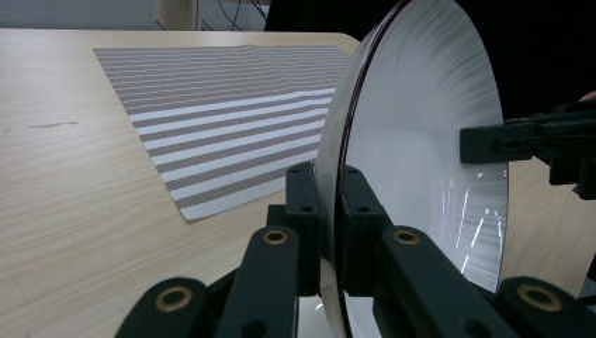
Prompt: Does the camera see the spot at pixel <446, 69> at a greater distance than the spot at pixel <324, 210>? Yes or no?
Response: Yes.

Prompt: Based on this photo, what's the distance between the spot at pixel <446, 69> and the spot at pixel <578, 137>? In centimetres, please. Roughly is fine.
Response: 9 cm.

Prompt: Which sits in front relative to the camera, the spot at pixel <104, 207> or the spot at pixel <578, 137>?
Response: The spot at pixel <578, 137>.

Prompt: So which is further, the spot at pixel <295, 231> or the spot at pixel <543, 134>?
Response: The spot at pixel <543, 134>.

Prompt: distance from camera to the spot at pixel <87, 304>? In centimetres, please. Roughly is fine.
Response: 18 cm.

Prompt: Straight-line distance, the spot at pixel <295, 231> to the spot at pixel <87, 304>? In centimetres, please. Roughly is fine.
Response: 18 cm.

